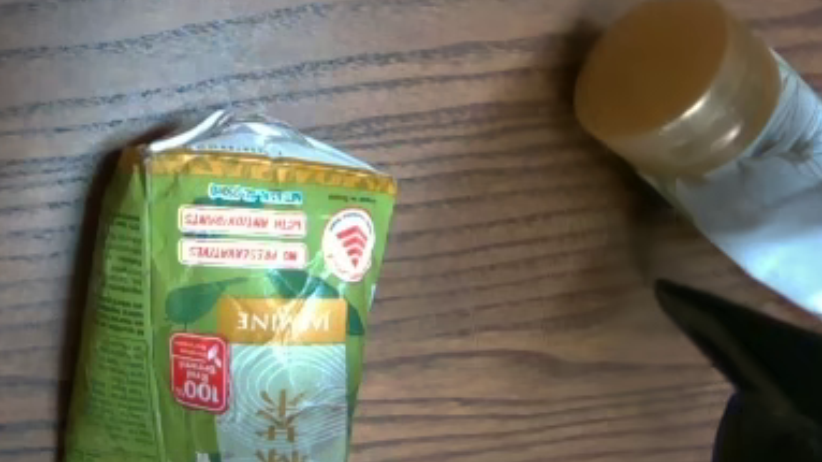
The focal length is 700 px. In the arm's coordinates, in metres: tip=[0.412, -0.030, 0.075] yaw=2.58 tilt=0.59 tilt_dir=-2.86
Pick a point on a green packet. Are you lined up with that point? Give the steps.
Green packet: pixel (243, 224)
Spot straight below the gripper: (246, 359)
Error right in the picture ~ 0.000 m
Error up in the picture ~ 0.025 m
Picture right, in the arm's axes = (cos(yaw), sin(yaw)) = (cos(2.58), sin(2.58)) = (-0.846, 0.533)
Picture up, in the arm's axes = (-sin(yaw), cos(yaw)) = (-0.533, -0.846)
Move = error right * picture right + error up * picture up = 0.000 * (-0.846, 0.533) + 0.025 * (-0.533, -0.846) = (-0.013, -0.021) m
Target = tip + move = (0.412, -0.030) + (-0.013, -0.021) = (0.399, -0.051) m
Length of the move = sqrt((-0.013)**2 + (-0.021)**2) = 0.025 m
Lined up (within 0.02 m)? 0.025 >= 0.02, so no
